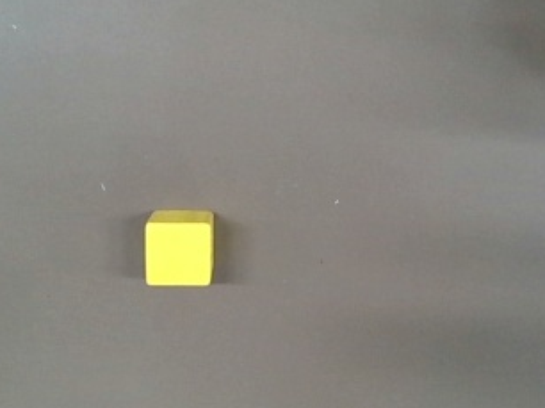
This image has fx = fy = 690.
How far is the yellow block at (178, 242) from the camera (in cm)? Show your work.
Physical size ≈ 5.8 cm
Edges: (178, 211), (178, 285)
Size in the image = 285 - 211 = 74 px
Depth = focal length * physical size / size in the image = 690 * 5.8 / 74 = 54.1 cm
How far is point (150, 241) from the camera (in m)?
0.521
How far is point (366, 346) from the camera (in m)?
0.587
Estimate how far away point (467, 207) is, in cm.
56.3
